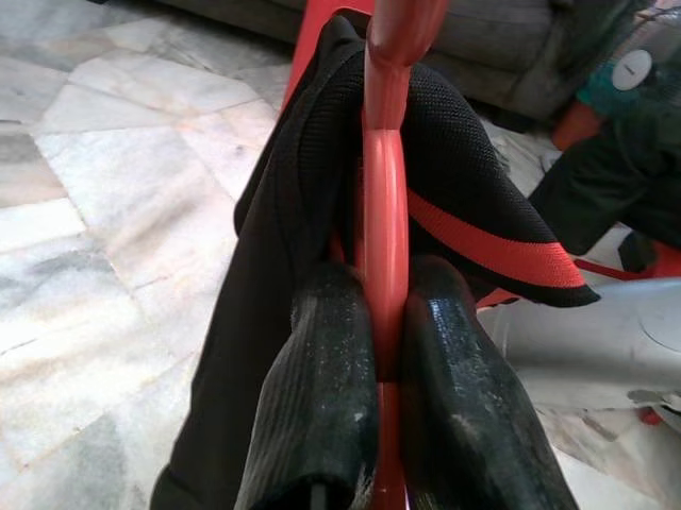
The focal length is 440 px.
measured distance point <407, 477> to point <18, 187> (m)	1.170
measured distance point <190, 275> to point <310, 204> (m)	0.890
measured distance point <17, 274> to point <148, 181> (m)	0.346
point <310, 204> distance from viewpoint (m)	0.106
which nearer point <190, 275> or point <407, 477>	point <407, 477>
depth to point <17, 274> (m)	0.837
